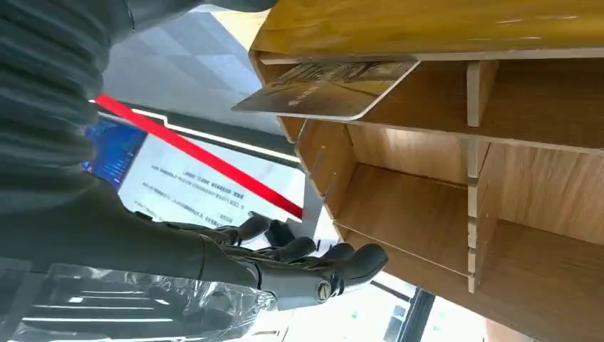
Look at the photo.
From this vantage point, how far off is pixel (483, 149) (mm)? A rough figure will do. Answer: 121 mm
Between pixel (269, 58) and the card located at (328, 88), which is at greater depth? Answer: pixel (269, 58)
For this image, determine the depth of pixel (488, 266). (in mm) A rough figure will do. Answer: 188 mm
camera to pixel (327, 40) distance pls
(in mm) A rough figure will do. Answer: 123 mm
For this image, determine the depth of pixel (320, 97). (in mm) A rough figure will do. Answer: 97 mm
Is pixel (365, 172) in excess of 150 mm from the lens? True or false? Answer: true
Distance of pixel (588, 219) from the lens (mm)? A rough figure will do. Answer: 158 mm
